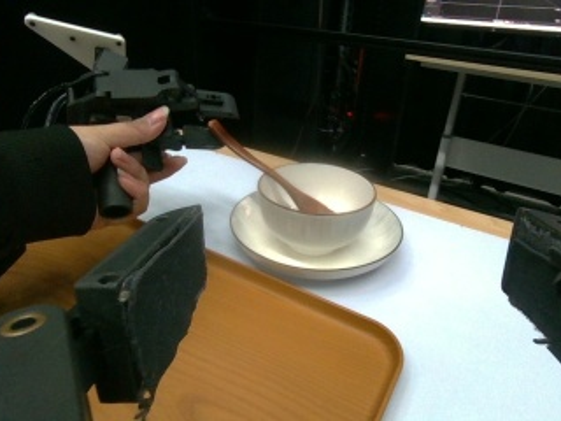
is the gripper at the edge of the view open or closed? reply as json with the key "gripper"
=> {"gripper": "open"}
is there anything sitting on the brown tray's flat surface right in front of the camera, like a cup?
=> no, there's no cup there
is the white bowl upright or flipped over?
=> the white bowl is upright.
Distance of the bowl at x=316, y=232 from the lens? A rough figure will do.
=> Depth: 34 centimetres.
